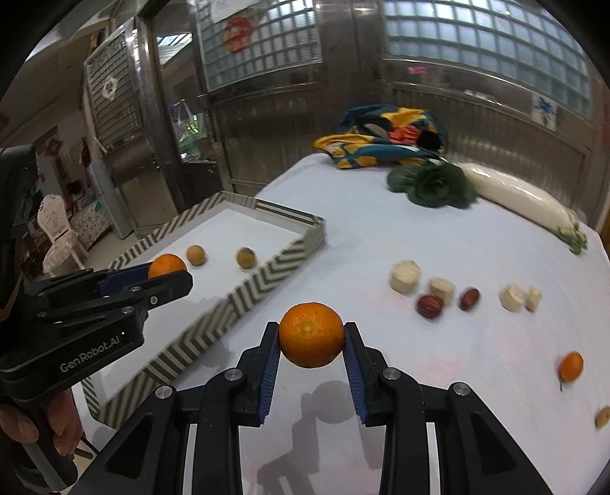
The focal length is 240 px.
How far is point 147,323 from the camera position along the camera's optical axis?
0.742ft

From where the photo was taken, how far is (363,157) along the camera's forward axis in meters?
0.466

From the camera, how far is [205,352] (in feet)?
0.650

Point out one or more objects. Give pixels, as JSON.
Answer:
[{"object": "tan fruit", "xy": [603, 416]}]

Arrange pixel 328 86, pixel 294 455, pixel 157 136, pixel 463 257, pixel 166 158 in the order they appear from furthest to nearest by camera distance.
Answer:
1. pixel 166 158
2. pixel 157 136
3. pixel 328 86
4. pixel 463 257
5. pixel 294 455

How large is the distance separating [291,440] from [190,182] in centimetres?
198.4

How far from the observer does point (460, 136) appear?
456 mm

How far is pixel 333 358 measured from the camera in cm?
10.9

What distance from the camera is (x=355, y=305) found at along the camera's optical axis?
224 mm

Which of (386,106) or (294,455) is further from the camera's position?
(386,106)

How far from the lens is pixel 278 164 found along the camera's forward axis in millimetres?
914

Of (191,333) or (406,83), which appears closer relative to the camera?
(191,333)

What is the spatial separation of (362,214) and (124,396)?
37.1 cm

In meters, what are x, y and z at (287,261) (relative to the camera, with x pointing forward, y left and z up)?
(0.247, 0.021, 0.010)

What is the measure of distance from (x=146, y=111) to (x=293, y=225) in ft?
6.003

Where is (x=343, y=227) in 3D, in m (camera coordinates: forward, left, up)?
(0.322, -0.051, 0.060)

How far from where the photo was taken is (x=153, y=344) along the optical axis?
204 millimetres

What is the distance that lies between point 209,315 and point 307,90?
767mm
